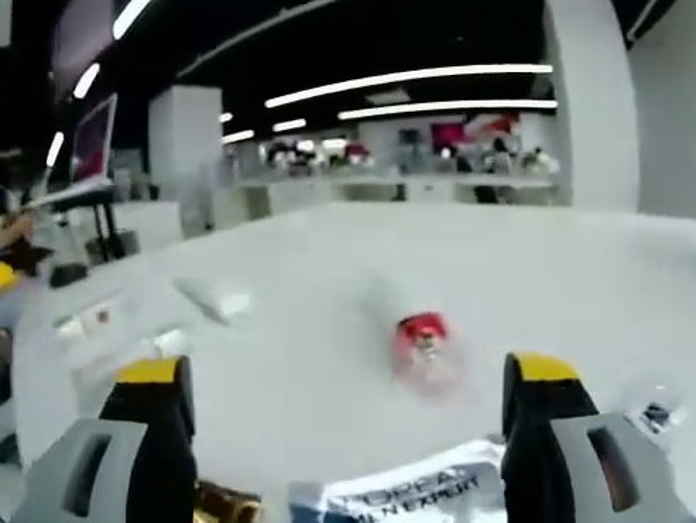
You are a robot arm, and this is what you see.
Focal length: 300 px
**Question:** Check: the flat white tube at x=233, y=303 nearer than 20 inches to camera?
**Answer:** Yes.

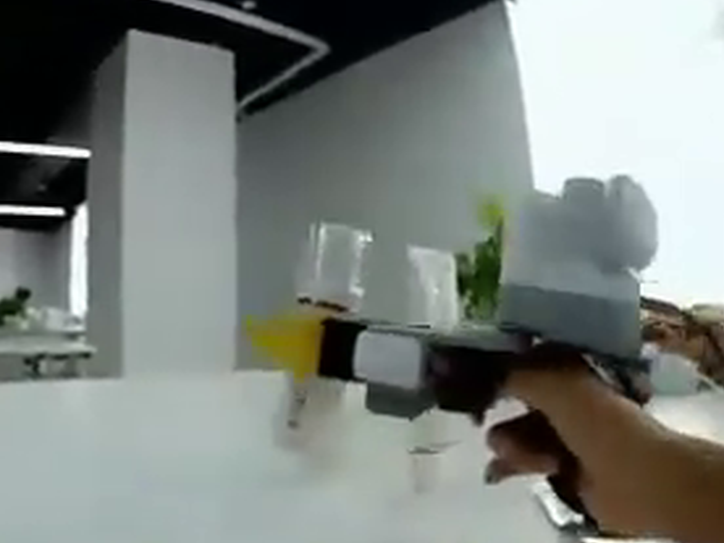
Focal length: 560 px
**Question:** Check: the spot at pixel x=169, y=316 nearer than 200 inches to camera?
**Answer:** Yes.

